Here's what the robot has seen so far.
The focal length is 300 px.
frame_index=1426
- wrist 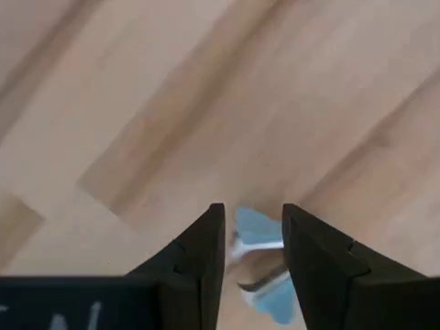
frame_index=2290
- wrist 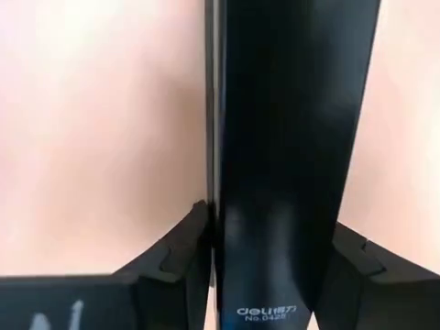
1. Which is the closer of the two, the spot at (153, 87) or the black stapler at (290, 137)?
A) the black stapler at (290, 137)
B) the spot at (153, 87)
A)
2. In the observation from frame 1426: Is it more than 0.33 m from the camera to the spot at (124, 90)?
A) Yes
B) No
B)
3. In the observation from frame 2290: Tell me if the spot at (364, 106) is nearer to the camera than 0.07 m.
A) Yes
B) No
B)
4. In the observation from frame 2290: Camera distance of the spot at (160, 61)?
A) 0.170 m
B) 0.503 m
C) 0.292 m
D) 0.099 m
D)
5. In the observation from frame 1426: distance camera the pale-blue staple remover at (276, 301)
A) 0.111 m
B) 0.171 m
B)
